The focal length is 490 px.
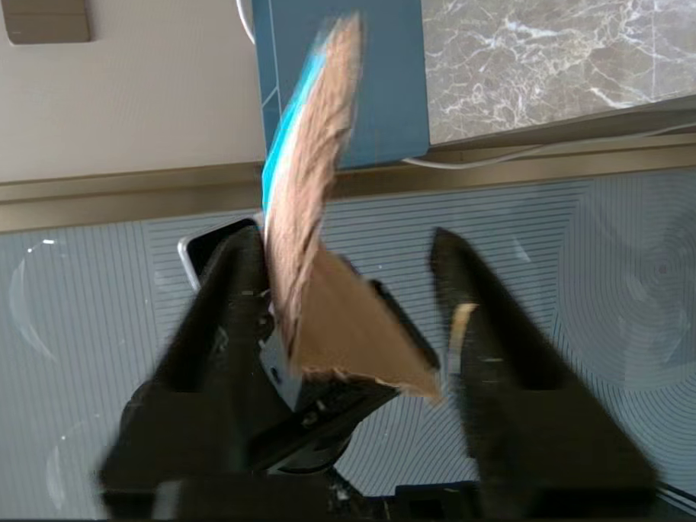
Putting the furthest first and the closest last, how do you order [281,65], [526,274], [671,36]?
1. [526,274]
2. [281,65]
3. [671,36]

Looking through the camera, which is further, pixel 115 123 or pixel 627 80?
pixel 115 123

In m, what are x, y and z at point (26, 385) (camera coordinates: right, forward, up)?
(-0.456, 0.648, -0.177)

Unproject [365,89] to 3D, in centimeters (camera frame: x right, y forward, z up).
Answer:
(1.7, 55.3, 19.3)

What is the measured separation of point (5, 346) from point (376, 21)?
0.638 meters

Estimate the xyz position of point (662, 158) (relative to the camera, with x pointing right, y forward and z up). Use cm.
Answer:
(55.3, 91.6, 18.3)

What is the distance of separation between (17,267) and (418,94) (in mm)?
564

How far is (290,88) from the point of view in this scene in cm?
52.1

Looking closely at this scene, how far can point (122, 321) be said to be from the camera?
677mm

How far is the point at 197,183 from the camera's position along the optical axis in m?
0.629

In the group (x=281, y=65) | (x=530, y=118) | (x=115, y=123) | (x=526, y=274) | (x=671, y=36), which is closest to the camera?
(x=671, y=36)

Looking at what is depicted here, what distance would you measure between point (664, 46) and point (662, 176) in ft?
2.558

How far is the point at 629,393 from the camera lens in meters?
1.050

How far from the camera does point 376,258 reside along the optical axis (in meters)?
0.814

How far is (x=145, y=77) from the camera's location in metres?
0.599

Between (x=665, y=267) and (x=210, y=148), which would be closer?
(x=210, y=148)

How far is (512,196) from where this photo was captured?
0.874 m

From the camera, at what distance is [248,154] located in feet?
2.149

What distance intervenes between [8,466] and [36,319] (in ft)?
0.743

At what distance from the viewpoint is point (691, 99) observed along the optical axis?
31.6cm

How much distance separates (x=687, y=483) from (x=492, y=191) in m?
0.863

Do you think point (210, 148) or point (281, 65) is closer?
point (281, 65)

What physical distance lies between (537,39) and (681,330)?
0.899 meters
